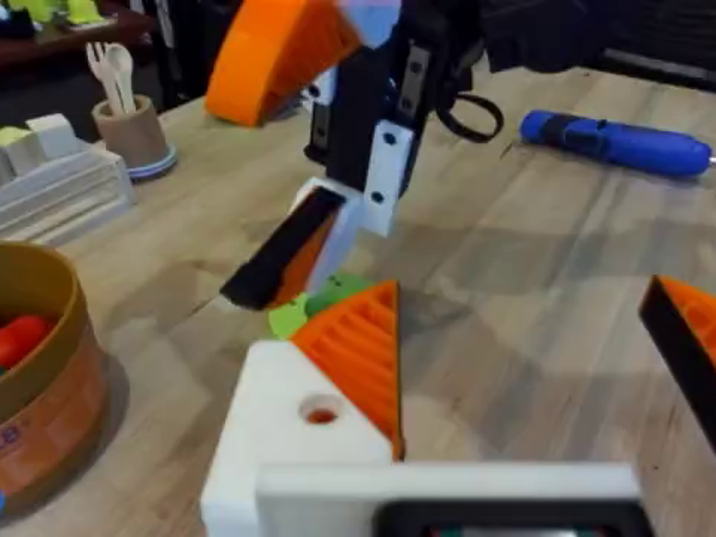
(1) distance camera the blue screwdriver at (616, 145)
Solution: About 23.0 in.
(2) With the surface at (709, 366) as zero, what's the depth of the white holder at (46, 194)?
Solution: About 14.4 in.
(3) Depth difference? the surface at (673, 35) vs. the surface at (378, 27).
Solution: About 50.1 in.
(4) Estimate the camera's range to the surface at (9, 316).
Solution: About 14.0 in.
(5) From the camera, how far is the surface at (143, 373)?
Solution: About 14.9 in.
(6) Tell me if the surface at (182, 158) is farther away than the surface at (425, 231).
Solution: Yep.
